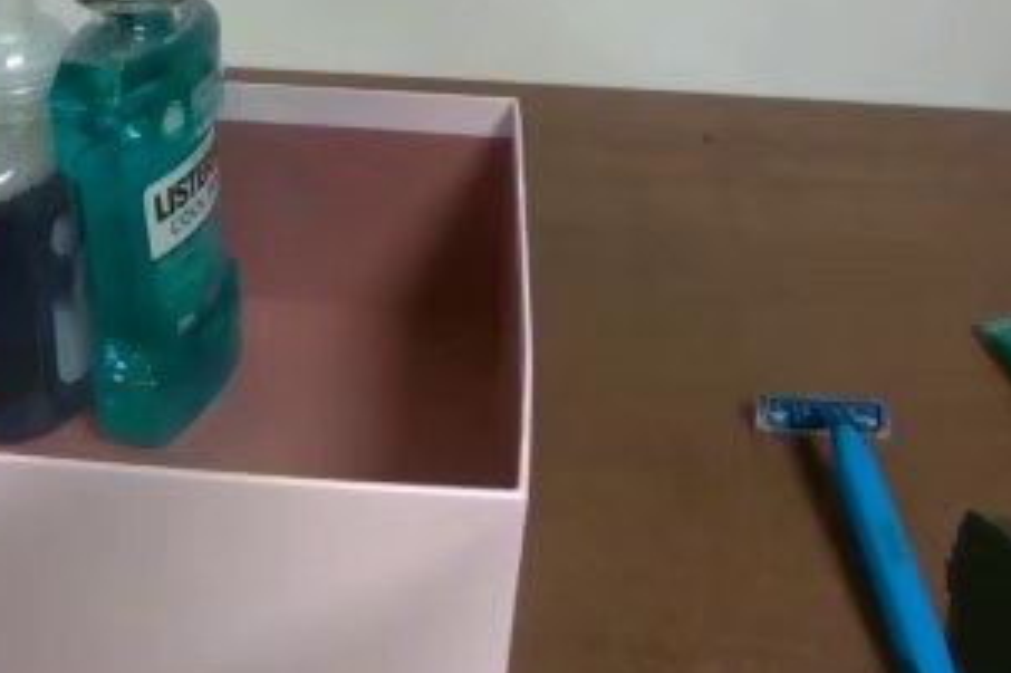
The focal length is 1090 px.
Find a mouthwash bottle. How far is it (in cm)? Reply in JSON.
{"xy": [138, 85], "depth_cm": 30.0}
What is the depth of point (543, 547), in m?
0.324
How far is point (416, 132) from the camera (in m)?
0.386
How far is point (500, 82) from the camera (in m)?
0.632
